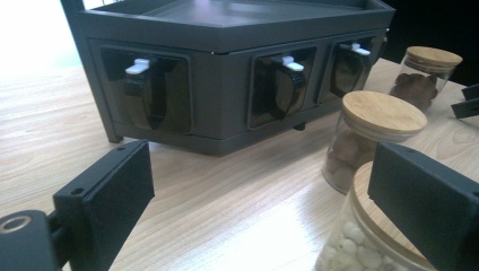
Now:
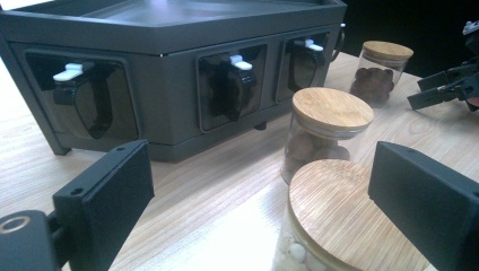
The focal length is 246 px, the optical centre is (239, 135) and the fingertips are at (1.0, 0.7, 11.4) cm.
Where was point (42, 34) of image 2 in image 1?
[116, 31]
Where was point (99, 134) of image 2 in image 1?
[155, 125]
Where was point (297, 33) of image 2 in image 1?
[345, 36]
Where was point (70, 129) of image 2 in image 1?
[132, 118]
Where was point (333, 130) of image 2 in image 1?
[386, 133]
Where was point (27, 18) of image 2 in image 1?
[105, 17]
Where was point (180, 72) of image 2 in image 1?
[236, 71]
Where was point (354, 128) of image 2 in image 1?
[407, 132]
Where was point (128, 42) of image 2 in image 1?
[193, 40]
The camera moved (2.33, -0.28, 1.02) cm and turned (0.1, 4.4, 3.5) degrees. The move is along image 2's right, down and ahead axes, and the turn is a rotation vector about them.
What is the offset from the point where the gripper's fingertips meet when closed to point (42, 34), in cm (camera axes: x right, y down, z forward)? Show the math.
Match in image 1: (116, 31)
Lens distortion: small
With the camera's turn undone = (116, 31) rotated by (-0.1, -4.4, -3.5) degrees = (85, 36)
Disparity in x = 85 - 42 = 43 px
Pixels from centre = 85 - 239 = -154 px
Depth = (focal length * move right - pixels from centre * move ahead) / disparity = (246 * 2.33 - (-154) * 1.02) / 43 = (573.18 - (-157.08)) / 43 = 730.26 / 43 = 17.0 cm
Right of the camera: about -13.8 cm
Down from the camera: about -7.1 cm
Offset = (right, down, depth) - fingertips = (-13.8, -7.1, 17.0) - (1.0, 0.7, 11.4) = (-14.8, -7.8, 5.6) cm
Between the fingers? no
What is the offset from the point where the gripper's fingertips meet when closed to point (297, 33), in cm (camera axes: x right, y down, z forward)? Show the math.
Match in image 1: (345, 36)
Lens distortion: small
With the camera's turn undone = (345, 36) rotated by (-0.1, -4.4, -3.5) degrees = (317, 34)
Disparity in x = 317 - 297 = 20 px
Pixels from centre = 317 - 239 = 78 px
Depth = (focal length * move right - pixels from centre * move ahead) / disparity = (246 * 2.33 - 78 * 1.02) / 20 = (573.18 - 79.56) / 20 = 493.62 / 20 = 24.7 cm
Right of the camera = (x - centre x) * depth / focal length = (297 - 239) * 24.7 / 246 = 5.8 cm
Down from the camera = (y - centre y) * depth / focal length = (33 - 135) * 24.7 / 246 = -10.2 cm
Offset = (right, down, depth) - fingertips = (5.8, -10.2, 24.7) - (1.0, 0.7, 11.4) = (4.8, -10.9, 13.3) cm
Between the fingers? no
